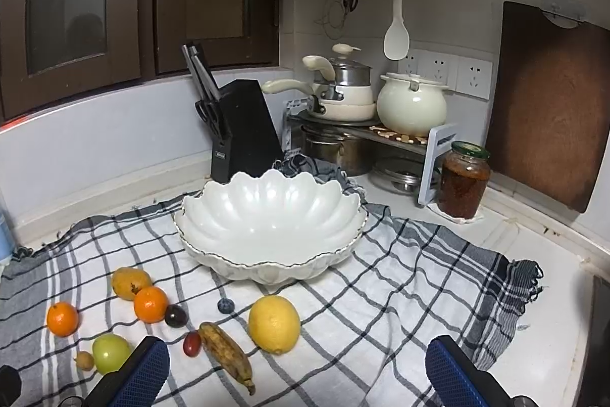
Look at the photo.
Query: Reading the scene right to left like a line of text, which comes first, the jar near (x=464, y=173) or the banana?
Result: the jar
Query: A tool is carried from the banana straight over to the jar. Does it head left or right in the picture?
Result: right
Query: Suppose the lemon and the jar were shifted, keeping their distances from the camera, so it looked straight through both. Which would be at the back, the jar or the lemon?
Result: the jar
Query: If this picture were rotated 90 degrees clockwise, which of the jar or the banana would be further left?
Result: the banana
